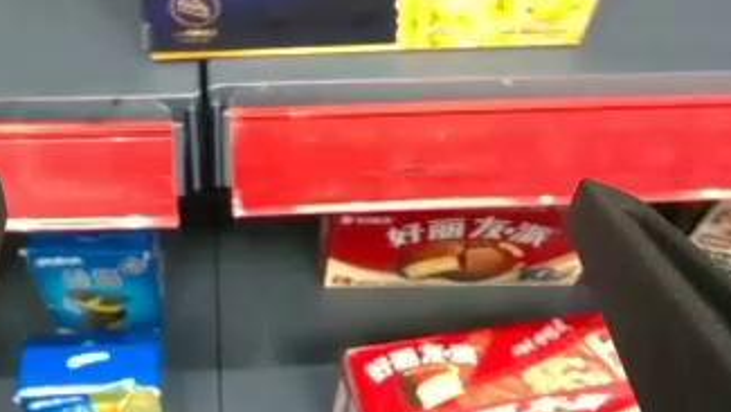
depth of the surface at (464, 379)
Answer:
52.3 cm
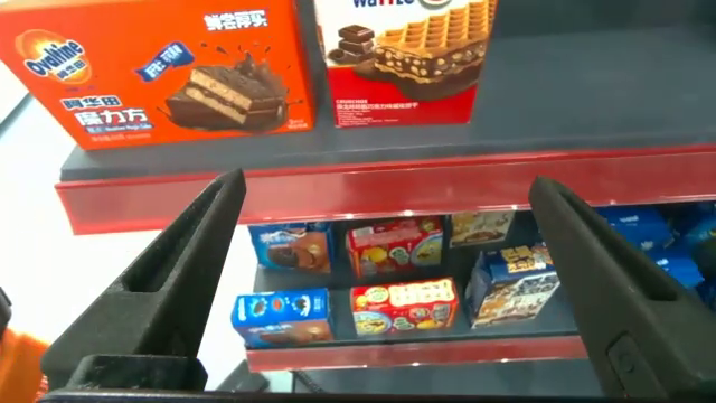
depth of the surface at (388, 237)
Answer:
54.9 cm
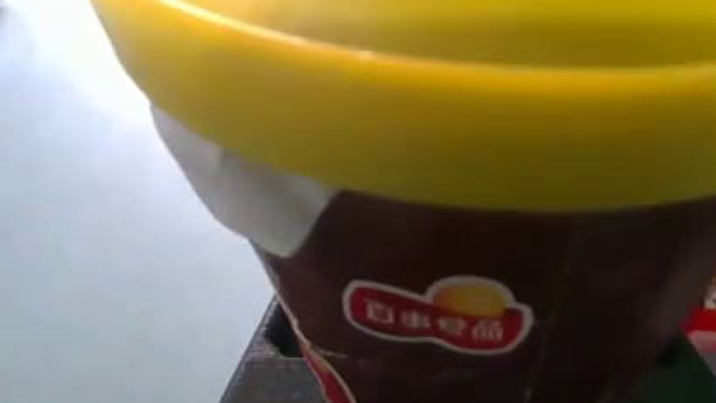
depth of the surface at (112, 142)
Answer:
173.1 cm
